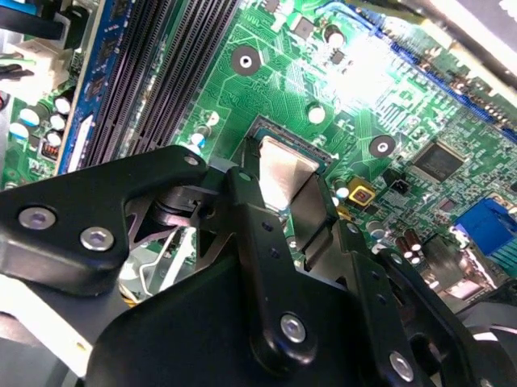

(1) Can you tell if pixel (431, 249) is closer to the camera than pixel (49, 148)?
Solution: no
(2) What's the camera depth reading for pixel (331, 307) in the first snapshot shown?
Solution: Roughly 3.4 inches.
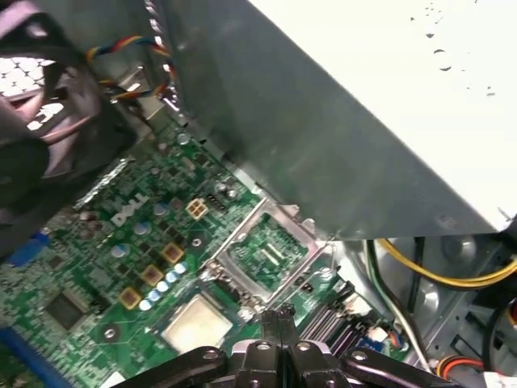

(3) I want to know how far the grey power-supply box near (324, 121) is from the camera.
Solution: Its depth is about 4.0 inches.
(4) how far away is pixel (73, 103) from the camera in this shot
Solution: The depth is 5.6 inches.
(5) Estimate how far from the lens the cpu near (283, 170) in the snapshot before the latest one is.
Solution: Somewhere near 6.1 inches.
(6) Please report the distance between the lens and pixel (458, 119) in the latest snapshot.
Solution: About 3.3 inches.
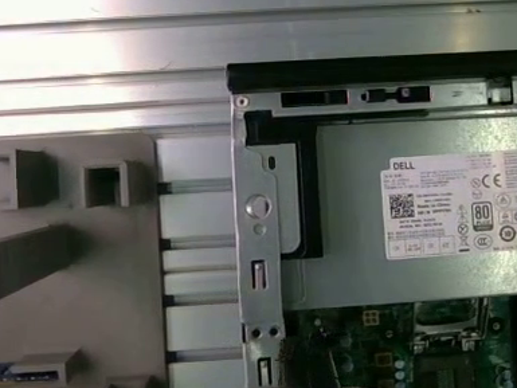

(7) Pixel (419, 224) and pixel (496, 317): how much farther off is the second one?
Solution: 5.6 inches.
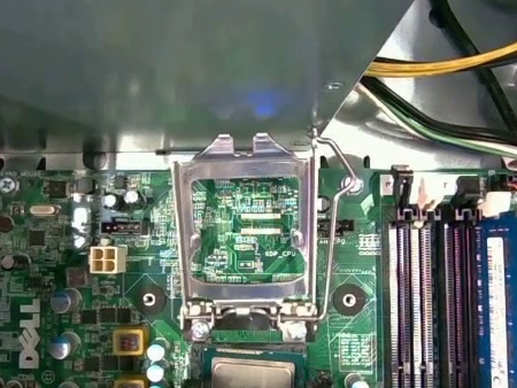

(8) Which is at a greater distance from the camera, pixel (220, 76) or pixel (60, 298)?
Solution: Pixel (60, 298) is farther.
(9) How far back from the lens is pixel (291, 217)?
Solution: 6.9 inches, roughly.
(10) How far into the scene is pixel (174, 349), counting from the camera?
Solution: That's 6.5 inches.
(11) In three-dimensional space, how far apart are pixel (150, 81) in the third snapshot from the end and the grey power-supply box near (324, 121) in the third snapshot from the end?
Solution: ~5.1 inches
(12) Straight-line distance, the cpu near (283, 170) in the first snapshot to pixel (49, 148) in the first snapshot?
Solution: Looks like 4.3 inches.
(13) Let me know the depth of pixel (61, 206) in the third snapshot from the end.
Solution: Estimated at 6.1 inches.
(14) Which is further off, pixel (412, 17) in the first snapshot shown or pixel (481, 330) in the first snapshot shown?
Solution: pixel (481, 330) in the first snapshot shown
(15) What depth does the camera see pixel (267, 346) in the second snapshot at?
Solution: Approximately 4.1 inches.
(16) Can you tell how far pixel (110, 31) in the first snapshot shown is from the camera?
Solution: Looks like 4.2 inches.
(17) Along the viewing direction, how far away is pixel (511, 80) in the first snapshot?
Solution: The camera is 2.6 inches from pixel (511, 80) in the first snapshot.
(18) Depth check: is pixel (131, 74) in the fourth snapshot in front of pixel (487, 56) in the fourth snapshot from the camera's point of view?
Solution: yes
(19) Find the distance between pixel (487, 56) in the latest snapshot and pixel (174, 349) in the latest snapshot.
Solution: It's about 5.7 inches.
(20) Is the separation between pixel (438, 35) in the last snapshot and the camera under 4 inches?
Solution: no
